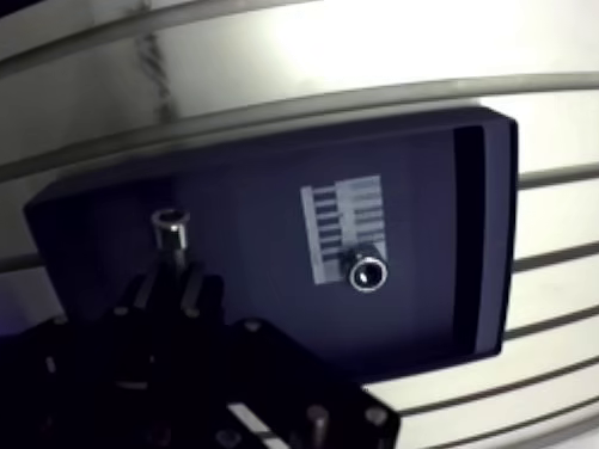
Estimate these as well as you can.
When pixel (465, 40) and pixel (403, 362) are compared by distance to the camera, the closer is pixel (465, 40).
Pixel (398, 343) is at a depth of 9.4 inches.
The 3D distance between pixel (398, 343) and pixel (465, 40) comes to 6.2 inches.
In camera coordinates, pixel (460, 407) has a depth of 11.0 inches.
